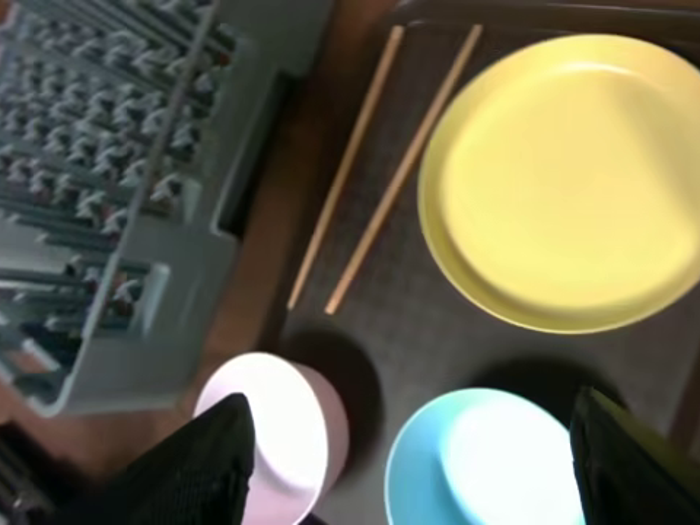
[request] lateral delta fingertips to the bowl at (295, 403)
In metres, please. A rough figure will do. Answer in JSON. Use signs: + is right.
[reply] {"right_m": -0.08}
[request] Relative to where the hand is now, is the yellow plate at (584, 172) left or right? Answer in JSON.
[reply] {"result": "right"}
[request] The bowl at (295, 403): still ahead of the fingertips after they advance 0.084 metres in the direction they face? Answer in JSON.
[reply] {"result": true}
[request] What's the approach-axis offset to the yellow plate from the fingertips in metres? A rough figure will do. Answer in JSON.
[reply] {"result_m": 0.22}
